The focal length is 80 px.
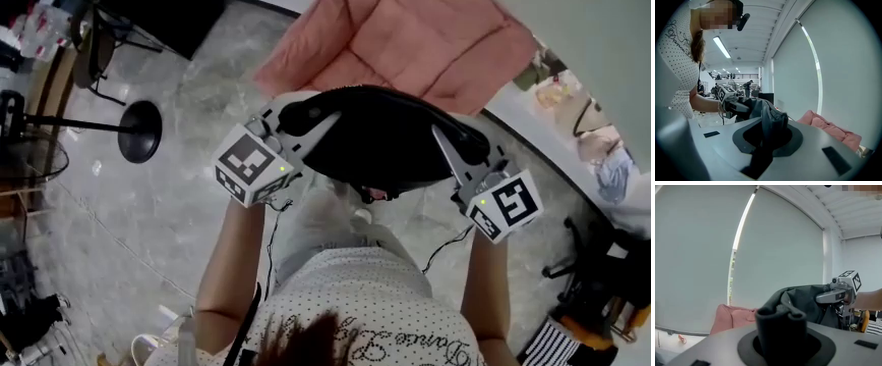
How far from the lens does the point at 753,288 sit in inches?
32.50

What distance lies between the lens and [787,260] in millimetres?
1014

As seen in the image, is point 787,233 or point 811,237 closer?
point 787,233

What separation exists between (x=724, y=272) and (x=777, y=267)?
591 millimetres

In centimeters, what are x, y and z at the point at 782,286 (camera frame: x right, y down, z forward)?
(18.2, 14.5, 97.1)

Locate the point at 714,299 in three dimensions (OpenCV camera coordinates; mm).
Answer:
(-527, 219, 661)

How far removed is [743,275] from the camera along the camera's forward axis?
0.787 m

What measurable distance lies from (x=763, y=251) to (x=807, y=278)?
2.755 feet

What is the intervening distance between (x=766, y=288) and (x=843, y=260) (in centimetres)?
251.0

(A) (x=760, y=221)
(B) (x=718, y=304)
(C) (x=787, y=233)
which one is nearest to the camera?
(B) (x=718, y=304)

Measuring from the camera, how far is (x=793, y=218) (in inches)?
42.73

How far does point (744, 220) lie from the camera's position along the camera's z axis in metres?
0.787

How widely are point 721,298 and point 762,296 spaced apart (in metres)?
0.425

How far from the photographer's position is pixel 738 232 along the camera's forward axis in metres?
0.765

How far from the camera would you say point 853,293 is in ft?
0.493

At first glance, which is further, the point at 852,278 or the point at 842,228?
the point at 842,228

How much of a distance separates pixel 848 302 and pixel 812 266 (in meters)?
1.236

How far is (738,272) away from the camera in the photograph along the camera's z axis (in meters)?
0.770

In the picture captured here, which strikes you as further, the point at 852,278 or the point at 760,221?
the point at 760,221

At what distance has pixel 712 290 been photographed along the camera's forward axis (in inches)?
26.03

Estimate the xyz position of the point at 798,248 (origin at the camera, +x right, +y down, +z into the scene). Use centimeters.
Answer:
(46.3, -43.2, 110.9)

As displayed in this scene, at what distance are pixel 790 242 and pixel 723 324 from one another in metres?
1.198

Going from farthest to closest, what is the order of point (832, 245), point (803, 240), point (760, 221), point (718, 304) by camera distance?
point (832, 245) → point (803, 240) → point (760, 221) → point (718, 304)
